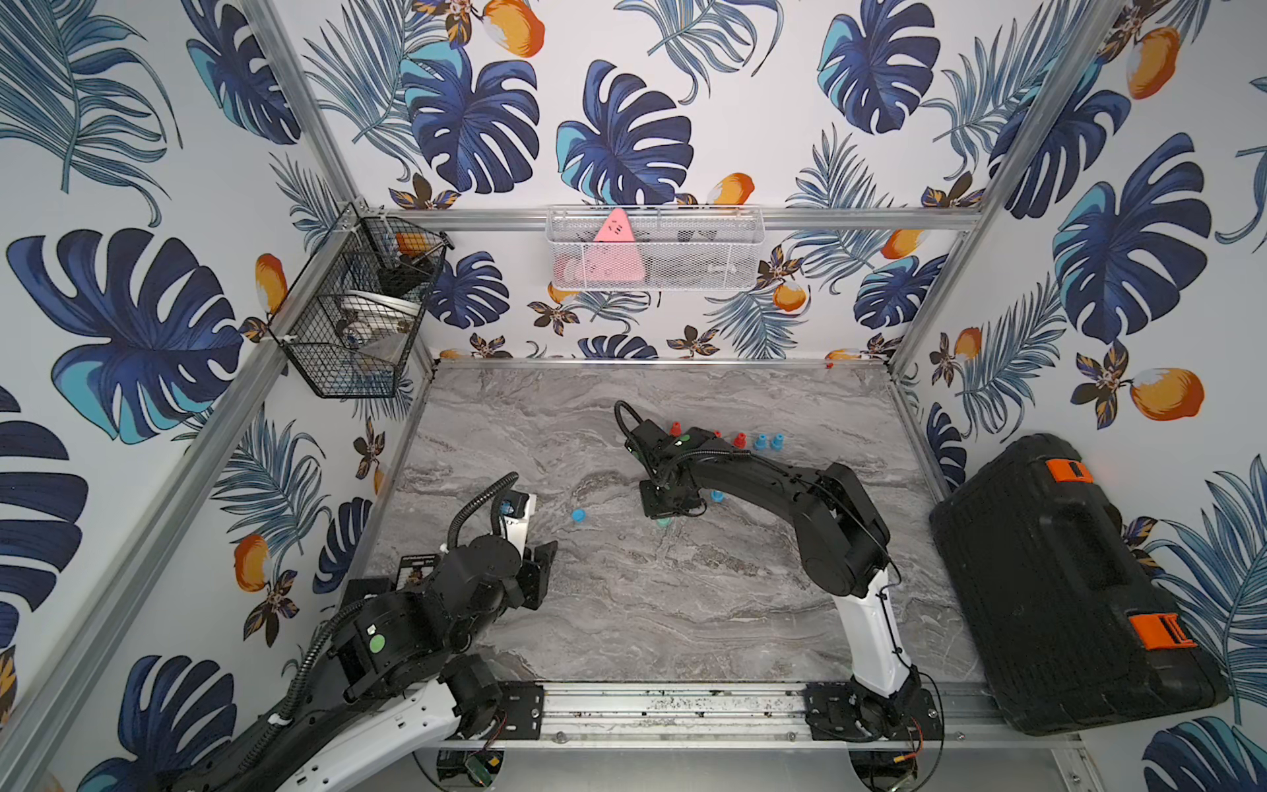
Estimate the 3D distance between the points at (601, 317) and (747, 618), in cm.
73.0
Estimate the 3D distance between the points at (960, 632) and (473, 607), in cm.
81.7
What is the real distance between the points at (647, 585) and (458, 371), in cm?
71.2
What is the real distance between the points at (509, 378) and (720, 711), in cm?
84.1
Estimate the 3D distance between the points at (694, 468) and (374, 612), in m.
0.41
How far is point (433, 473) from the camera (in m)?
1.04
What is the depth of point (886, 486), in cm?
102.4
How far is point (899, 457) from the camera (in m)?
1.07
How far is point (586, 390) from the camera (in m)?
1.19
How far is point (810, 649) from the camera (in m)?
0.82
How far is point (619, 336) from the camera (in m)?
1.23
